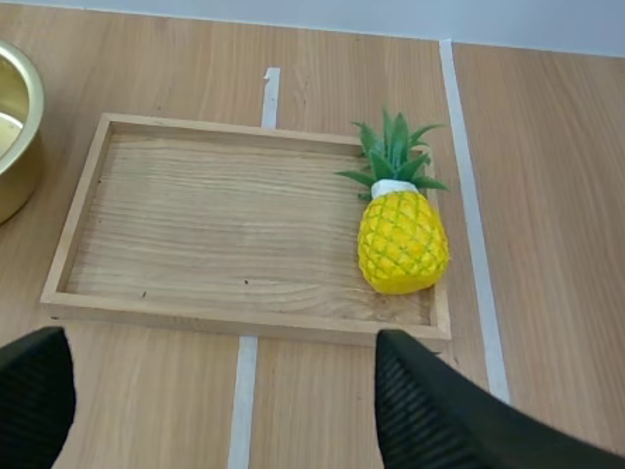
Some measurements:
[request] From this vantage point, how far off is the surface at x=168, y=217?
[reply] About 39.2 cm.
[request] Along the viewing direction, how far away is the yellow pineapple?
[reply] About 34.1 cm.
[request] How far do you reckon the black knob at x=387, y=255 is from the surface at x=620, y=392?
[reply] Not found.
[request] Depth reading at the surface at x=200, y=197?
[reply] About 40.3 cm.
